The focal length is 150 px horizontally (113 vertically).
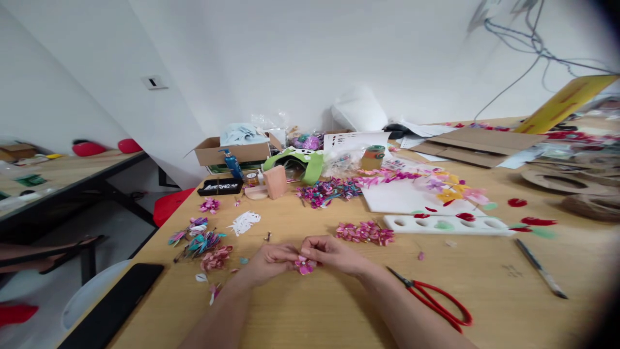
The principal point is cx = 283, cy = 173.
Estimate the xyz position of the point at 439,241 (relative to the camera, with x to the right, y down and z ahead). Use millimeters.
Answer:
(366, 211, 355)

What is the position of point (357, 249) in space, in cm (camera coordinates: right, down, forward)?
(17.6, 23.9, 36.1)

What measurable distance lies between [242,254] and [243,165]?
0.486 metres

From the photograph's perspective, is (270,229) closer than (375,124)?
Yes

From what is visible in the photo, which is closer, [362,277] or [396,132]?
[362,277]

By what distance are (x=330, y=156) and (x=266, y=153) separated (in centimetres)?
27.2

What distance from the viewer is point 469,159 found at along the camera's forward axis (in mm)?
637

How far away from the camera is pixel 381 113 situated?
37.62 inches

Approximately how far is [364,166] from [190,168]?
1.401 m

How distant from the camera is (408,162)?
0.660 metres

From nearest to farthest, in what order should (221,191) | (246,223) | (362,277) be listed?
(362,277) < (246,223) < (221,191)

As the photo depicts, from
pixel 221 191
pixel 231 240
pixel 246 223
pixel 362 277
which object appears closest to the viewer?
pixel 362 277

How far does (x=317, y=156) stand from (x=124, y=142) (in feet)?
4.798

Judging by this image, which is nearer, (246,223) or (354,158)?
(246,223)

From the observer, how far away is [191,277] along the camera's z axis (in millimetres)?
343

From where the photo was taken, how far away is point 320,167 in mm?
563

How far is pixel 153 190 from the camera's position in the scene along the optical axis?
1966 millimetres

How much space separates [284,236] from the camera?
0.411 metres

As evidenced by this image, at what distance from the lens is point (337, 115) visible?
995 mm

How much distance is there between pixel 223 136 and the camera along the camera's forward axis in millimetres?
751

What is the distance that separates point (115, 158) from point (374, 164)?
1789 mm

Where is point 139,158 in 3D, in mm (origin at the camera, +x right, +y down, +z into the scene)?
(-1183, -168, 1249)

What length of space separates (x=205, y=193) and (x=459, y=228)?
0.785m
